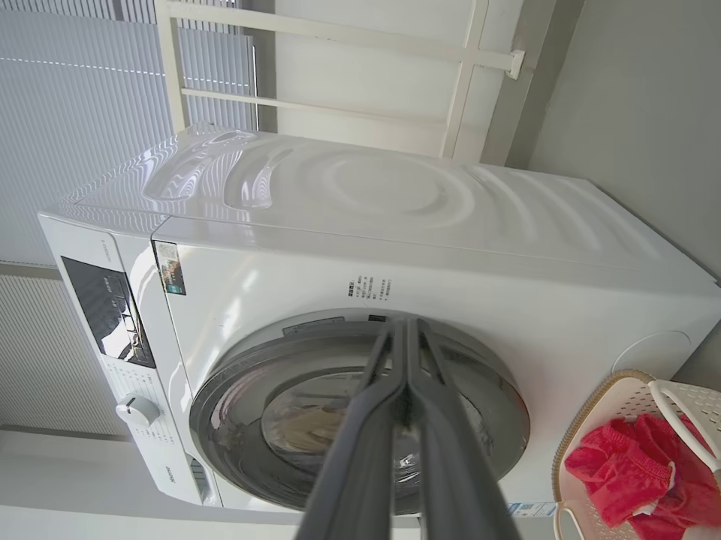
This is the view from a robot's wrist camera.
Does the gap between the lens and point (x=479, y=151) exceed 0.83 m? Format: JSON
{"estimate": true}
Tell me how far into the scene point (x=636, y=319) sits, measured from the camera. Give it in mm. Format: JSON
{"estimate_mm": 417}
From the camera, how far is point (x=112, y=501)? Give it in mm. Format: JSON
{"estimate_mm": 1915}
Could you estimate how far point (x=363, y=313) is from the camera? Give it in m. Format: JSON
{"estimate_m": 0.437}
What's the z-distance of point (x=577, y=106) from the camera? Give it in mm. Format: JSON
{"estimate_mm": 835}
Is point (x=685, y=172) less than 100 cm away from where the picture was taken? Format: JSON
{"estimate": true}
